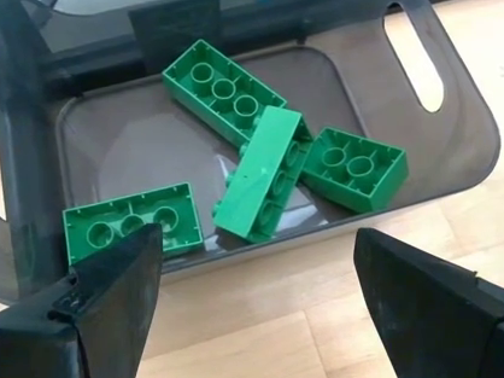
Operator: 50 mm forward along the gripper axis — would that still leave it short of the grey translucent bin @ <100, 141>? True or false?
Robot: true
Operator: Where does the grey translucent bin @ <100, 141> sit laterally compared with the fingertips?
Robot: left by 8.6 cm
